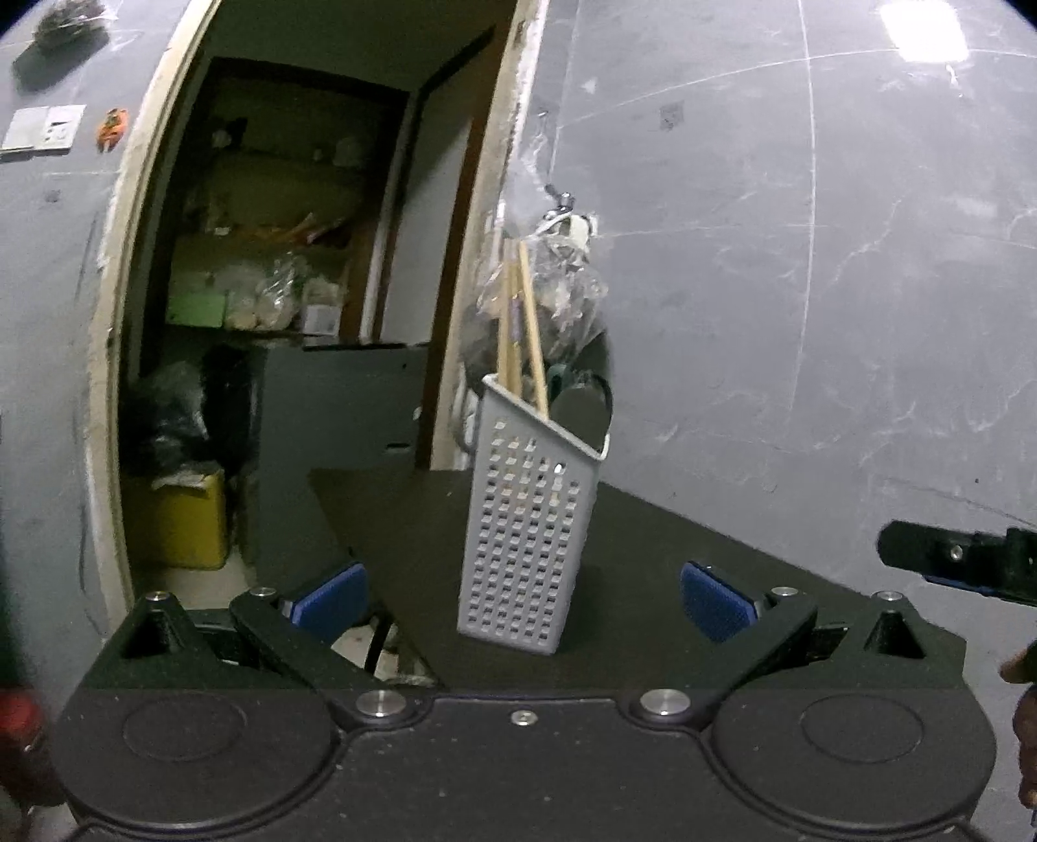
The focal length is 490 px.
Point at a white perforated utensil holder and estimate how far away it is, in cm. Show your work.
Position in the image: (535, 475)
Edge pixels: (470, 503), (586, 531)
Size in pixels = sqrt((586 - 470)^2 + (531 - 503)^2) = 119 px
True size: about 7.3 cm
Depth = focal length * true size / size in pixels = 490 * 7.3 / 119 = 30.1 cm
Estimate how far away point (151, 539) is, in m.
1.33
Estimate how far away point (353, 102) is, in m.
1.74
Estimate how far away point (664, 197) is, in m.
0.72
